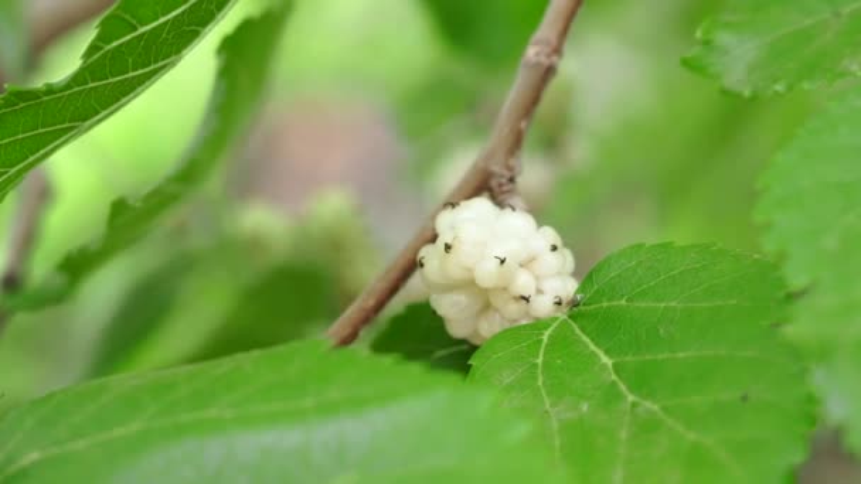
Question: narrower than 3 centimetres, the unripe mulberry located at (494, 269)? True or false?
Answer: True

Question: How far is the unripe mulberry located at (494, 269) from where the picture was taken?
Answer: 0.168 metres

